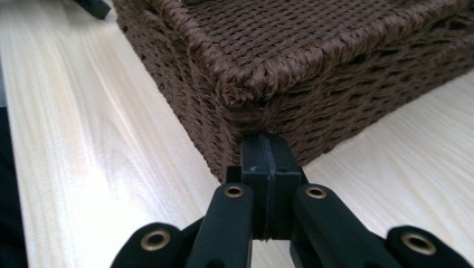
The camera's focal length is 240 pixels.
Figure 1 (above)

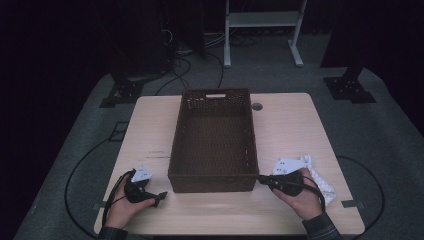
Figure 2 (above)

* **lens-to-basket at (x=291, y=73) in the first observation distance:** 8.4 cm
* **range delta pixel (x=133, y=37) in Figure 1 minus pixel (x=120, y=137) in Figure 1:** 3.4 cm
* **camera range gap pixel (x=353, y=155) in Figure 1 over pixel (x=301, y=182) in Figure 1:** 12.1 cm
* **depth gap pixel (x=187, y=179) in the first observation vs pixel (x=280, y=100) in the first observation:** 9.1 cm
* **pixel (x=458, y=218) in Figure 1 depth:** 17.1 cm
